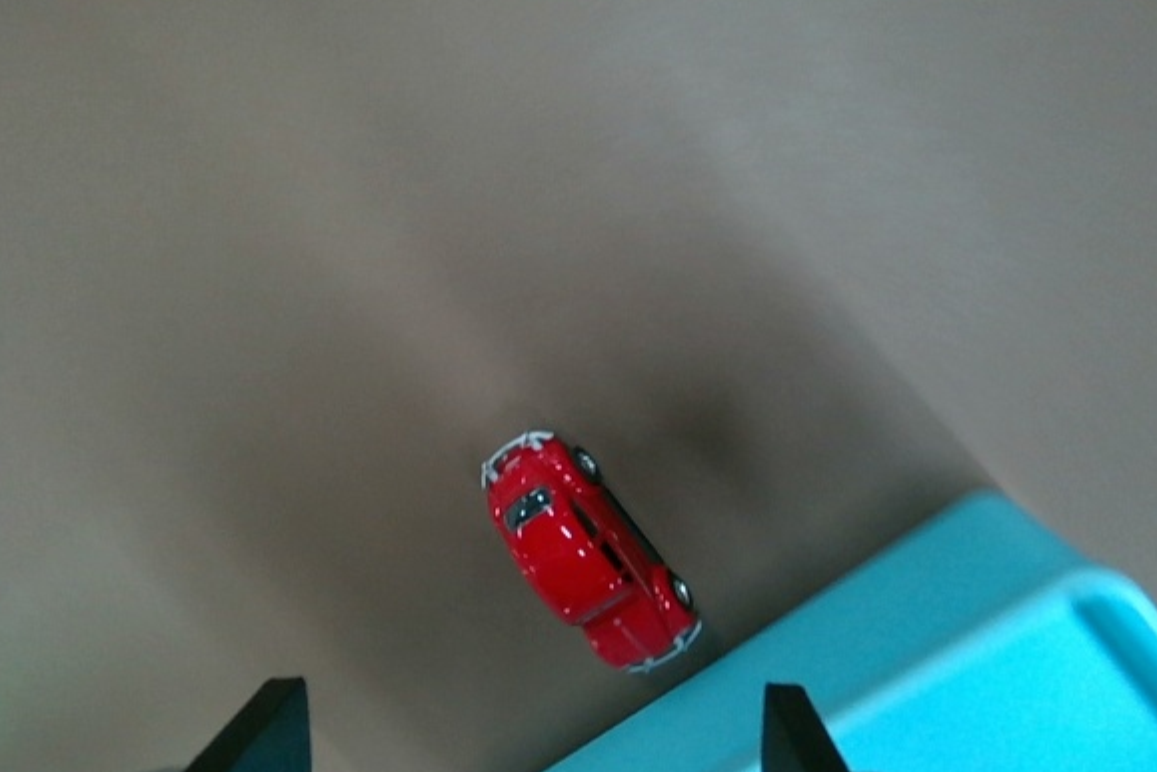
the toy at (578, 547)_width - 5.1 cm.
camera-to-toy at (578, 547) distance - 30.2 cm.
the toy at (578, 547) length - 11.2 cm.
